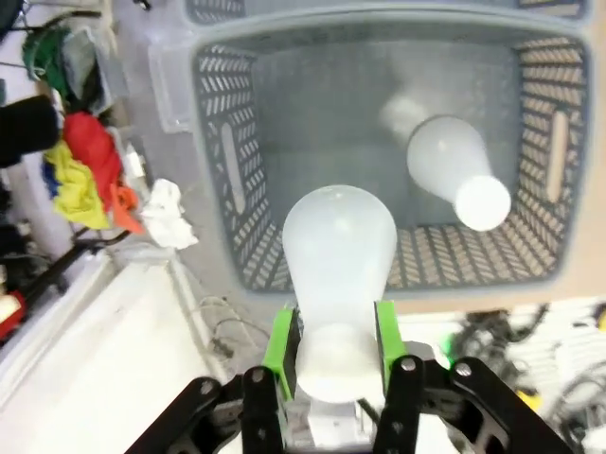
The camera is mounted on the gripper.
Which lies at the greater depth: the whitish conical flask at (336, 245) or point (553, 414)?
point (553, 414)

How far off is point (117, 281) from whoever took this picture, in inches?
about 59.3 inches

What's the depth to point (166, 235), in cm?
about 143.9 centimeters

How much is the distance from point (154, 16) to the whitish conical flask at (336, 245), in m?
about 1.376 meters

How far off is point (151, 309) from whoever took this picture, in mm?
about 1335 millimeters

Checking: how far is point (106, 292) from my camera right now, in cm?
about 143.1 centimeters

